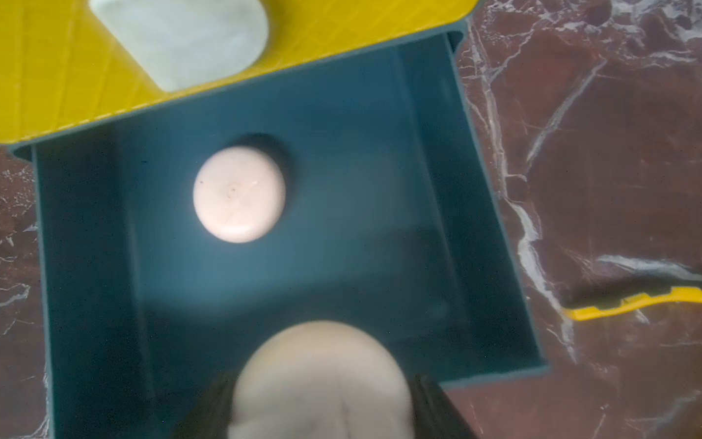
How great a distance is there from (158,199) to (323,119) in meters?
0.11

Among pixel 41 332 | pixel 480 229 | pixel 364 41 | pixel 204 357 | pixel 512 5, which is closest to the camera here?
pixel 364 41

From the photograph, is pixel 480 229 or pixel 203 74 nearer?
pixel 203 74

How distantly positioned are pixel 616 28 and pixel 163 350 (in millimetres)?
421

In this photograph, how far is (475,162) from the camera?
140 mm

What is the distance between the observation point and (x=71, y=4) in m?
0.07

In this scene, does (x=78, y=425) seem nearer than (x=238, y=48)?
No

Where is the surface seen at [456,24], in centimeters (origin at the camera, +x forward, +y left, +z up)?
(12.7, -4.0, 7.0)

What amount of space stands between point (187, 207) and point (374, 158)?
0.11m

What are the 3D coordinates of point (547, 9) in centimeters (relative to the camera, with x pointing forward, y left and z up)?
(30.5, -17.3, 17.6)

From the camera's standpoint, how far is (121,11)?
7.0cm

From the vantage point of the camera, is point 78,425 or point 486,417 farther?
point 486,417

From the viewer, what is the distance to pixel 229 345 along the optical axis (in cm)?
17.8

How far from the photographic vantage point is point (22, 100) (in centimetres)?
9.4

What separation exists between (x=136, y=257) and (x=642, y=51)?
0.42m

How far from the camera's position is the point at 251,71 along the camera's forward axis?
0.372 ft

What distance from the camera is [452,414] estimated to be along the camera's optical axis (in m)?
0.08

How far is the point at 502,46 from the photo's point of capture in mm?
298

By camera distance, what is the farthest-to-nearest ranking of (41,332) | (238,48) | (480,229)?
(41,332), (480,229), (238,48)

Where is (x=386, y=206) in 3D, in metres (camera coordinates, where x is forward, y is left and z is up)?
(0.190, -0.019, 0.007)

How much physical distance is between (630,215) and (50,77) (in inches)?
14.33

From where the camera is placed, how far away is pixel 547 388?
26.1 centimetres

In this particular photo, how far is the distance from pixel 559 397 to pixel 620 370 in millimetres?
48
